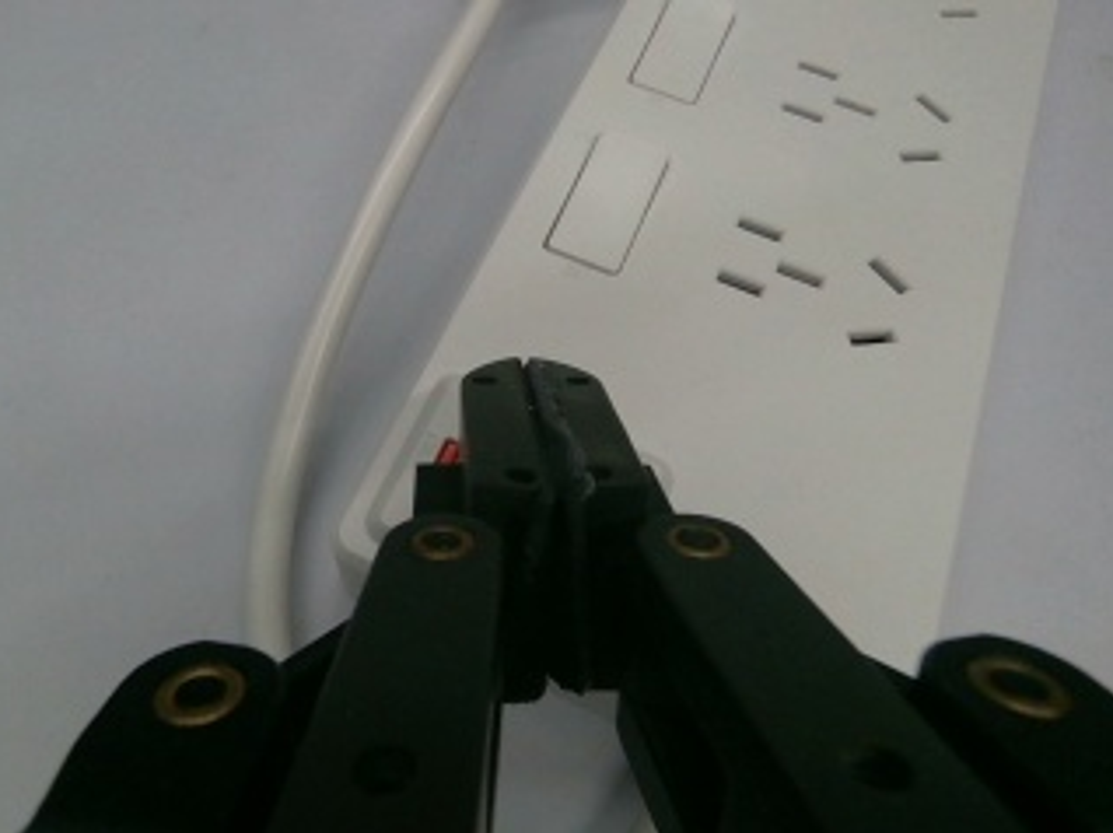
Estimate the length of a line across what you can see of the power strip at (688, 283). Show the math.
Real span ≈ 8.6 cm
Endpoints: (490, 246), (989, 341)
Span in pixels = sqrt((989 - 490)^2 + (341 - 246)^2) = 508 px
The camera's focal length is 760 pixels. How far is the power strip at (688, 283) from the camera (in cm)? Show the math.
Depth = focal length * real span / span in pixels = 760 * 8.6 / 508 = 12.9 cm
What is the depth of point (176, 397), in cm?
14.4
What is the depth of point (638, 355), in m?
0.123
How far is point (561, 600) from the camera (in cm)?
8.2
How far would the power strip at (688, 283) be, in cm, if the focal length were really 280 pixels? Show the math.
Depth = focal length * real span / span in pixels = 280 * 8.6 / 508 = 4.7 cm
